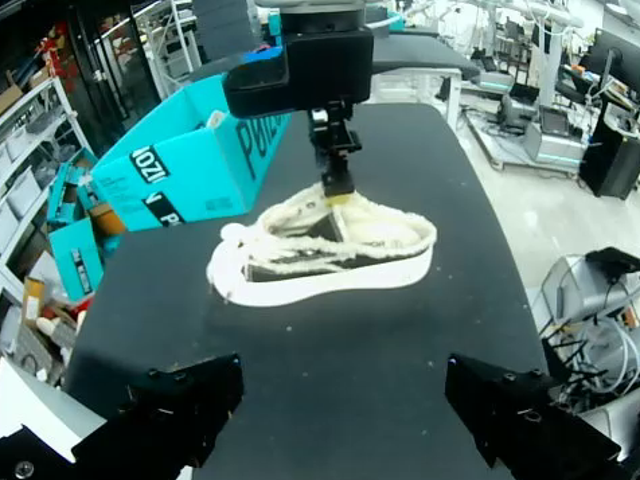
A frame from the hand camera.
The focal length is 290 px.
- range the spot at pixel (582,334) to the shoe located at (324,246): 1.00 m
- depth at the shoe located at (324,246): 0.25 m
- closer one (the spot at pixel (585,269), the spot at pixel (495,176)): the spot at pixel (585,269)
